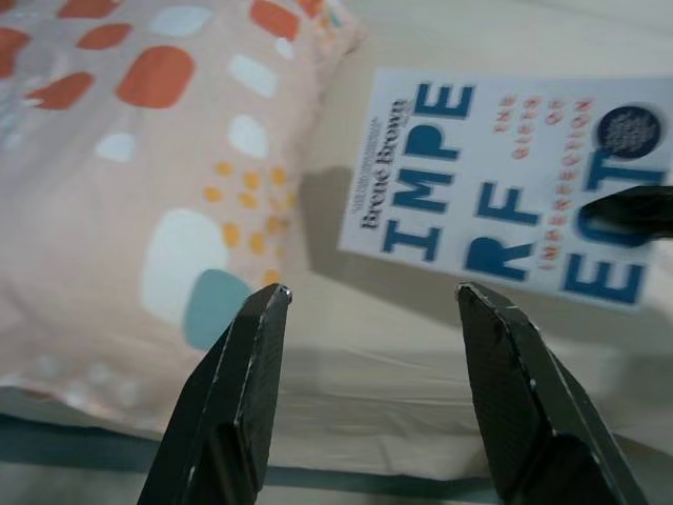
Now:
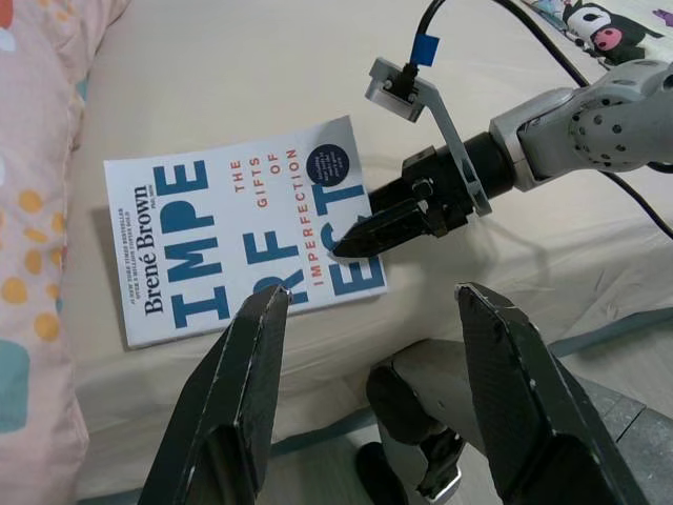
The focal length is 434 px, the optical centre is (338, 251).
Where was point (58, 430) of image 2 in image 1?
hidden
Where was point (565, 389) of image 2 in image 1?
on the gripper
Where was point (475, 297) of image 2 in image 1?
on the gripper
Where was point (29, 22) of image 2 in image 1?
[311, 35]
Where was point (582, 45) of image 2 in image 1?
out of view
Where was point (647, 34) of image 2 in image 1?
out of view
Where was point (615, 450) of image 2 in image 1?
on the gripper
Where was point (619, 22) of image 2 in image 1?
out of view
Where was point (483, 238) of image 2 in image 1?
out of view
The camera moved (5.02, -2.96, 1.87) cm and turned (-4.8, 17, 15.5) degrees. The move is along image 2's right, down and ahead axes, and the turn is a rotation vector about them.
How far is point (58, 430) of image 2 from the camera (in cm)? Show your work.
Match in image 1: hidden, so can't triangulate
Depth by eye: about 23.8 cm
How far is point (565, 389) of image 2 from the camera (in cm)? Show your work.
Match in image 1: it moves with the camera, so can't triangulate
Depth by eye: about 7.3 cm
